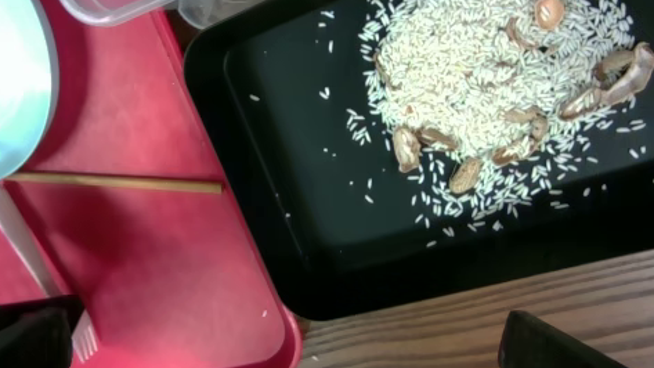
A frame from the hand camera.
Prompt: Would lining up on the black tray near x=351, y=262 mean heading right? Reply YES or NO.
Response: YES

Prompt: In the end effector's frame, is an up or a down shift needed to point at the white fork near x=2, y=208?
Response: To aim directly at the white fork near x=2, y=208, the end effector must shift, in its own frame, down.

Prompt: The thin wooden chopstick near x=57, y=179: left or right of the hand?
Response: I'd say left.

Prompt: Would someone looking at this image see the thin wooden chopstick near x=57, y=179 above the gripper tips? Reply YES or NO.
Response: YES.

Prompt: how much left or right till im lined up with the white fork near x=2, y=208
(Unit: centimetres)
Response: About 22 cm to the left.

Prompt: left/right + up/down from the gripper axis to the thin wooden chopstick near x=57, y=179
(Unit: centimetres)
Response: It's 17 cm to the left and 7 cm down.

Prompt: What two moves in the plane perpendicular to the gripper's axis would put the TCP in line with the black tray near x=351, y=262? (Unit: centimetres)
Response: The alignment correction needed for the black tray near x=351, y=262 in the gripper frame is 4 cm to the right and 11 cm down.

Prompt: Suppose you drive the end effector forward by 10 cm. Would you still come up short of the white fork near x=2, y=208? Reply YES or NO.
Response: YES

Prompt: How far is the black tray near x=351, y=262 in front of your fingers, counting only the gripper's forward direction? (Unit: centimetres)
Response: Close to 18 cm.

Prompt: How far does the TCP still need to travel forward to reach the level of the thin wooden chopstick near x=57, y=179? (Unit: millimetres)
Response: That'd be 224 mm.

